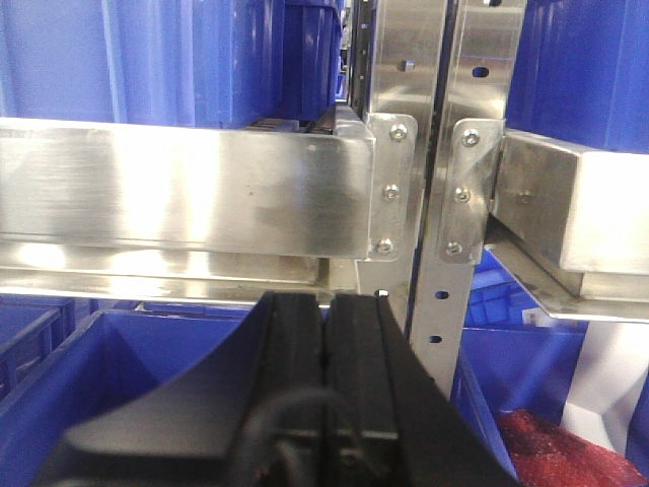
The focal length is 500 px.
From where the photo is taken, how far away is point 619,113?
40.6 cm

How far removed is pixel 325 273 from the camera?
339 millimetres

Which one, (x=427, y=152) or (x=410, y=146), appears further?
(x=427, y=152)

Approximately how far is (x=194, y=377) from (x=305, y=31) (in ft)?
2.281

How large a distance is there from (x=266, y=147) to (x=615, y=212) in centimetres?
19.7

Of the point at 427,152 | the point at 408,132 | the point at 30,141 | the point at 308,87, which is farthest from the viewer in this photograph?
the point at 308,87

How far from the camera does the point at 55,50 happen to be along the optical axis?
0.268 meters

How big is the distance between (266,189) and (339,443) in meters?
0.208

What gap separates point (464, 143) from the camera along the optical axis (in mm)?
371

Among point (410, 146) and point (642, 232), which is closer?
point (642, 232)

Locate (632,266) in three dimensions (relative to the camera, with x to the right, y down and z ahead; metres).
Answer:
(0.182, 0.026, 0.288)

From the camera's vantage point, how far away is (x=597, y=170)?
10.99 inches

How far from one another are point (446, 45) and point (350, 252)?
0.574 ft

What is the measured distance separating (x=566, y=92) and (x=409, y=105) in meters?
0.113

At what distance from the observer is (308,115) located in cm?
78.7

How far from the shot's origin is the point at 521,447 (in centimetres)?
84.2

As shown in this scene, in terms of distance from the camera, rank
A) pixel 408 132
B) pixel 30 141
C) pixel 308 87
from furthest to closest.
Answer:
pixel 308 87 → pixel 408 132 → pixel 30 141

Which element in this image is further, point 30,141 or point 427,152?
point 427,152

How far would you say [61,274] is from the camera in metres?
0.306

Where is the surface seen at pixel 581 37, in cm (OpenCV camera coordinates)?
(19.1, -13.0, 35.8)

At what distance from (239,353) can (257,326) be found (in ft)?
0.038

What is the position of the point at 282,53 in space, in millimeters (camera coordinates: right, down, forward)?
(-38, -213, 636)

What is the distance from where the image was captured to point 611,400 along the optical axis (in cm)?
90.2
